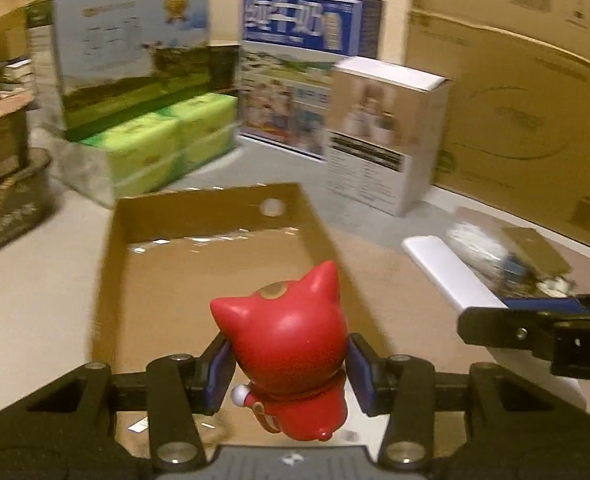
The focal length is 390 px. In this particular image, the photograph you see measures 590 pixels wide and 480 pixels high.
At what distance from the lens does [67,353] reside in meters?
0.307

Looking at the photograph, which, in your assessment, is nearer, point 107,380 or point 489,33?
point 107,380

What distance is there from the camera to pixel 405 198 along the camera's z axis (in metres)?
0.507

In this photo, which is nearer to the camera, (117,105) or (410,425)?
(410,425)

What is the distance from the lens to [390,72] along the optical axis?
459mm

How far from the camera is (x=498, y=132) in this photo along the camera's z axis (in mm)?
506

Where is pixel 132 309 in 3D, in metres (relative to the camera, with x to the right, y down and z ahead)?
(-0.158, 0.067, 0.353)

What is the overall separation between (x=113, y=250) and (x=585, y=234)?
652 mm

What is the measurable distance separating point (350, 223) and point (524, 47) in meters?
0.353

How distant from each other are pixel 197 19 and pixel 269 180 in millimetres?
288

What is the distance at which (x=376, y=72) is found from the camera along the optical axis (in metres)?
0.459

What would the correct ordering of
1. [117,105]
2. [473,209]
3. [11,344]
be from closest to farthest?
[11,344], [117,105], [473,209]

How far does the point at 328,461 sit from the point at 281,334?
0.071m

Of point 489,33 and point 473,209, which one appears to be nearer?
point 489,33

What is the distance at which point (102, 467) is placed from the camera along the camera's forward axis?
0.051 metres

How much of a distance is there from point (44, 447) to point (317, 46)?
59.7cm

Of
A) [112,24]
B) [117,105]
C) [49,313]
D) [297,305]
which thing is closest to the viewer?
[297,305]

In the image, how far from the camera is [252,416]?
0.279m

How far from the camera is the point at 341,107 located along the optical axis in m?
0.493

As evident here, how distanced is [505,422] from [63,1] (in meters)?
0.537

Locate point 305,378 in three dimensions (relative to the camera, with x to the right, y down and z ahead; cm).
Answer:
(0.4, 4.9, 13.2)

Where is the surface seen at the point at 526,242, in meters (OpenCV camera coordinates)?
(0.292, 0.003, 0.434)

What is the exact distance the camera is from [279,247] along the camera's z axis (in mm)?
449
